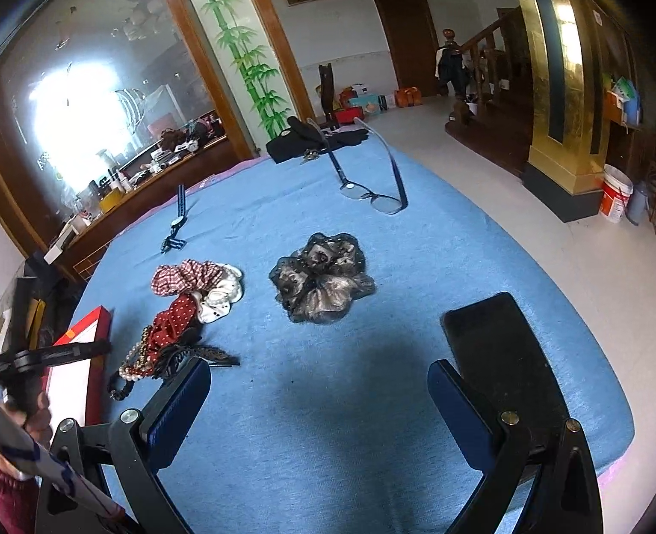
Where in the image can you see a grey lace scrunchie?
(321, 284)

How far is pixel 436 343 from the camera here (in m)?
0.21

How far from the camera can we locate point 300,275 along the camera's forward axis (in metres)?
0.25

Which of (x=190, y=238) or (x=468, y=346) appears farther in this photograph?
(x=190, y=238)

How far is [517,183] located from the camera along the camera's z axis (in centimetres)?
152.4

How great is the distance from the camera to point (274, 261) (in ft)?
1.14

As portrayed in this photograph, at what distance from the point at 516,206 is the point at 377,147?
1398mm

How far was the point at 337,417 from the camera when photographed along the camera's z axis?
18.6 centimetres

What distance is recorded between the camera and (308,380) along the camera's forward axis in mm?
216

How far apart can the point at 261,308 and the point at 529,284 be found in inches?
11.78

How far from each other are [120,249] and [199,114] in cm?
58.2

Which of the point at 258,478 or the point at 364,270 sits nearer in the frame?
the point at 258,478

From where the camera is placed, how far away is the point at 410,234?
1.022 feet

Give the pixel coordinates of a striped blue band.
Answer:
[176, 228]

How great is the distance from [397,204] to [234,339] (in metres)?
0.28

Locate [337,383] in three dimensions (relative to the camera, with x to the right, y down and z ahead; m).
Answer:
(0.009, 0.098, 0.208)

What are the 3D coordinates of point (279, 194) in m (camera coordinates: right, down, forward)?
(-0.093, -0.141, 0.489)

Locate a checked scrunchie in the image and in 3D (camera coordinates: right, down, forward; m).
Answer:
(187,275), at (-0.163, 0.008, 0.273)

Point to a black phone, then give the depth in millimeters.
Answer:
(499, 356), 172 millimeters

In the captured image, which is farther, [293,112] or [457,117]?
[457,117]

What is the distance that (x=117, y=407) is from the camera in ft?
0.76
